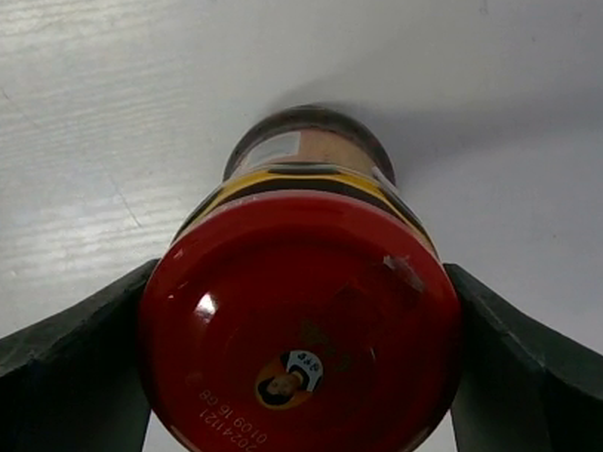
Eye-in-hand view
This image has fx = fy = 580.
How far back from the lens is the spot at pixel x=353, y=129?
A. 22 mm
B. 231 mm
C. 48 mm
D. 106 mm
B
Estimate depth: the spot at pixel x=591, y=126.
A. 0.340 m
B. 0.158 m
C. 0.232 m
C
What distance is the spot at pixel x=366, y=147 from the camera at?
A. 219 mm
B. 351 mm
A
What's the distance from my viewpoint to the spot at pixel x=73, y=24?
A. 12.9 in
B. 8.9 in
B
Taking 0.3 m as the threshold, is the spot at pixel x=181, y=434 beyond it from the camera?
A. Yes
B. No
B
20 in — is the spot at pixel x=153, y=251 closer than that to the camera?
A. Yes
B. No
A
